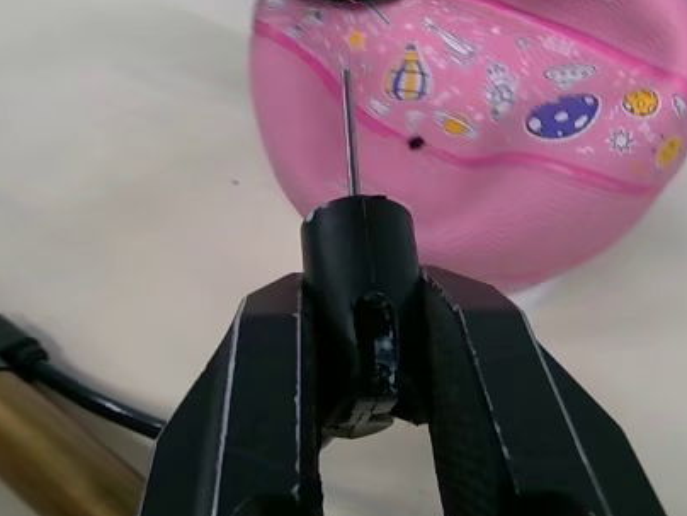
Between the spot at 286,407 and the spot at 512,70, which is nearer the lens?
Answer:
The spot at 286,407.
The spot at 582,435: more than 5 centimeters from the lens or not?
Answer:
Yes.
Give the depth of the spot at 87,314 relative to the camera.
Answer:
26.8 centimeters.
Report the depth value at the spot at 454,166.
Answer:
23.3 centimeters.
